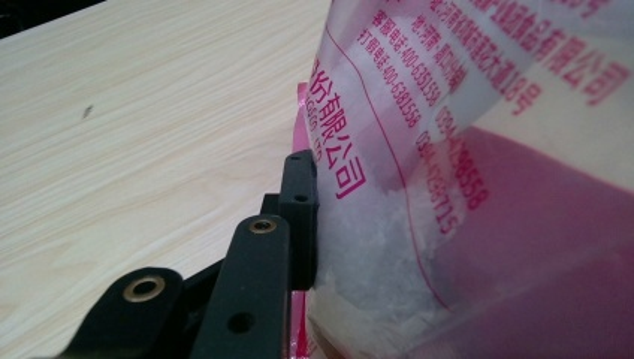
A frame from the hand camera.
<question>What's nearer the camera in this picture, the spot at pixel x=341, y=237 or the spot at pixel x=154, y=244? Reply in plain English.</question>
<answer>the spot at pixel x=341, y=237</answer>
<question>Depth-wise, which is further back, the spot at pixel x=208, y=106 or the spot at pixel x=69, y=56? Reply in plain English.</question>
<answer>My answer is the spot at pixel x=69, y=56.</answer>
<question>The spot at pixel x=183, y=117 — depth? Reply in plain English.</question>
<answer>It's 235 mm away.</answer>
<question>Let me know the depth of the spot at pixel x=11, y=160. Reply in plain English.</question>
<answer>I'd say 232 mm.</answer>
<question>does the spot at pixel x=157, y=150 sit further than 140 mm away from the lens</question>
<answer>yes</answer>
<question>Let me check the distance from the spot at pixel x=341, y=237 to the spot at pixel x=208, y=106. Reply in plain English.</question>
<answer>About 195 mm, straight-line.</answer>
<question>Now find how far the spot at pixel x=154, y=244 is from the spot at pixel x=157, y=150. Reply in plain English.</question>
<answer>I'd say 73 mm.</answer>
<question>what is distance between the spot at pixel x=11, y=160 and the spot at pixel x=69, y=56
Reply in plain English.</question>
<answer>They're about 137 mm apart.</answer>
